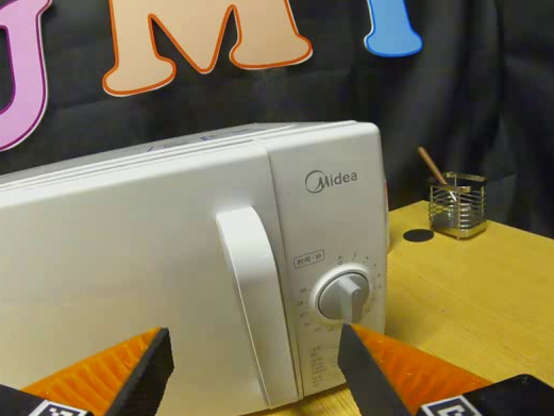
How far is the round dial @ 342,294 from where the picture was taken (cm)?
19.3

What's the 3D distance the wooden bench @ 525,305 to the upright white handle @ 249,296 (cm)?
32.8

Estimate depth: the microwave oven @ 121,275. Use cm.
16.2

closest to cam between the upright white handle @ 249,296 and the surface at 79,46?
upright white handle @ 249,296

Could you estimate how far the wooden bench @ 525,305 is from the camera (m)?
0.292

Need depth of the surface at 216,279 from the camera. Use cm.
17.8

